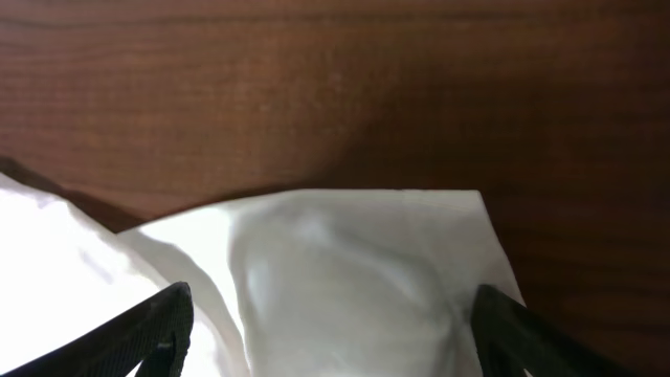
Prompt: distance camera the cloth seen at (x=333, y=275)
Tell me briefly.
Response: Roughly 0.106 meters from the viewpoint.

